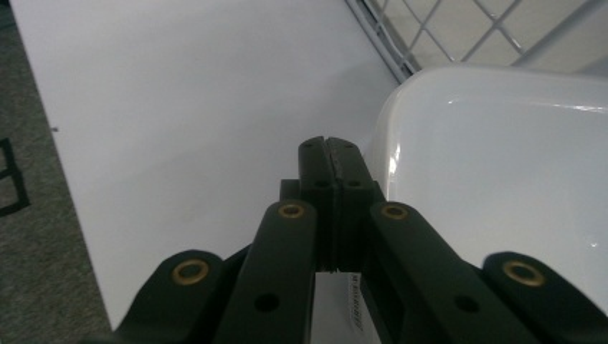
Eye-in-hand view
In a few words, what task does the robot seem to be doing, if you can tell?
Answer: Unclear from this photo
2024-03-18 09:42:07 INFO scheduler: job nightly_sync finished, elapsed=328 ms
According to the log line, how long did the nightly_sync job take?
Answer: The nightly_sync job took 328 ms.
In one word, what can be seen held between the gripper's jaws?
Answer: Nothing
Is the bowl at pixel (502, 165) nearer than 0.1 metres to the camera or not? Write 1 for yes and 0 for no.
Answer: 0
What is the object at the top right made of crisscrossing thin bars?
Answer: A wire rack or basket
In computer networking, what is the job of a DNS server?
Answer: A DNS server translates domain names into IP addresses.
